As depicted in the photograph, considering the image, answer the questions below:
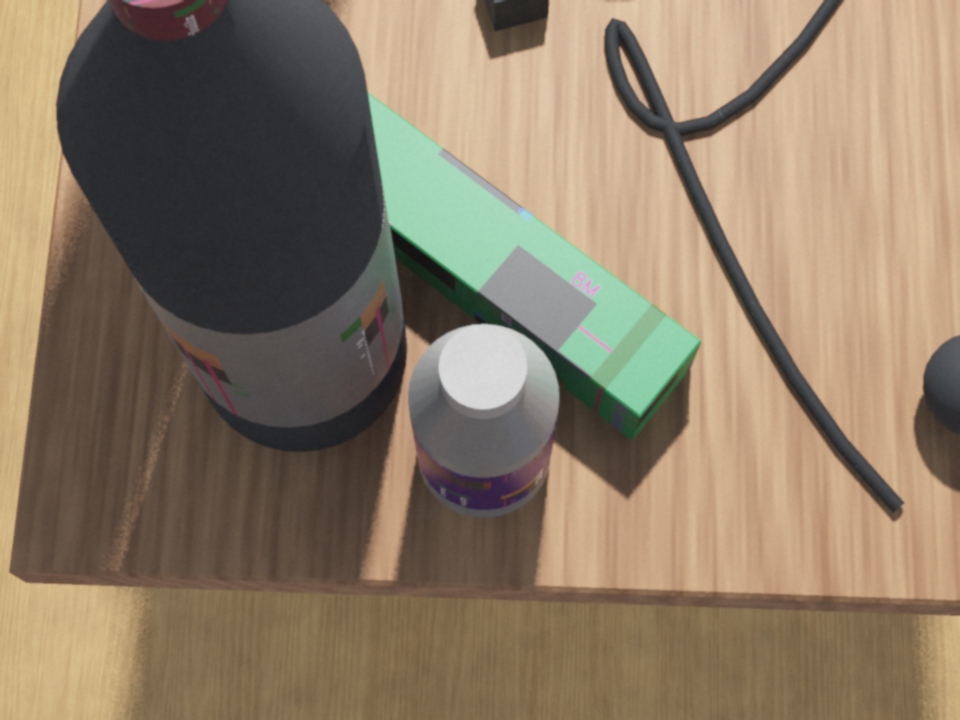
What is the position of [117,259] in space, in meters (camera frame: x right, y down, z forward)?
(-0.155, -0.043, 0.692)

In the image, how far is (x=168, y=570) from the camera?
0.652 m

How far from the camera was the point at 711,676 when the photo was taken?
1.524 metres

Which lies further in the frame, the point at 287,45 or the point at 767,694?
the point at 767,694

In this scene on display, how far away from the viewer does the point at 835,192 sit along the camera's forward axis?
699mm

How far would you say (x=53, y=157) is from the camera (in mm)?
1687

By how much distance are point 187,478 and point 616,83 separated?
0.825ft

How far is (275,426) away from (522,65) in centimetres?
20.5

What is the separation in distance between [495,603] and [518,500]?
920 mm

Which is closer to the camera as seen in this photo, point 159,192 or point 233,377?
point 159,192

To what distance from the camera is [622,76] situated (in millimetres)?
709

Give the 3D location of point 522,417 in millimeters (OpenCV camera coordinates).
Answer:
(15, 20, 568)

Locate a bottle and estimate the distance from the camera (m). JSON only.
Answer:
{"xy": [483, 419], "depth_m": 0.562}

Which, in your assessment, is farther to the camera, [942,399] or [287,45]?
[942,399]

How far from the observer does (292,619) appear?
1.542m

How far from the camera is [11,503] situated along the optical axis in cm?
157.8

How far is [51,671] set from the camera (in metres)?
1.529
